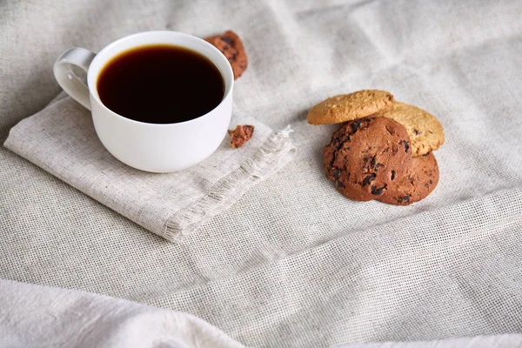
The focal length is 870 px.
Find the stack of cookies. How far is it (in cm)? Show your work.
Position in the image: (379, 146)
Endpoints: (317, 104), (435, 184)
Apparent size = √((435 − 317)² + (184 − 104)²) = 143 px
Physical size ≈ 9.2 cm
Depth = focal length × physical size / apparent size = 870 × 9.2 / 143 = 56.0 cm
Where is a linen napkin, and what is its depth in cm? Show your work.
Position in the image: (137, 188)
Endpoints: (4, 143), (281, 167)
Apparent size = √((281 − 4)² + (167 − 143)²) = 278 px
Physical size ≈ 17.7 cm
Depth = focal length × physical size / apparent size = 870 × 17.7 / 278 = 55.4 cm
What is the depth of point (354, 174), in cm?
55.3
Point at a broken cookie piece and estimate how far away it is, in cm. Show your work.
Position in the image: (230, 50)
Endpoints: (220, 34), (244, 70)
Apparent size = √((244 − 220)² + (70 − 34)²) = 43 px
Physical size ≈ 3.1 cm
Depth = focal length × physical size / apparent size = 870 × 3.1 / 43 = 62.7 cm
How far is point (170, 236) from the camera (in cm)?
52.9
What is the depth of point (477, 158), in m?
0.594
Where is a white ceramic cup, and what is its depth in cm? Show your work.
Position in the image: (143, 134)
Endpoints: (54, 64), (221, 141)
Apparent size = √((221 − 54)² + (141 − 64)²) = 184 px
Physical size ≈ 11.2 cm
Depth = focal length × physical size / apparent size = 870 × 11.2 / 184 = 53.0 cm
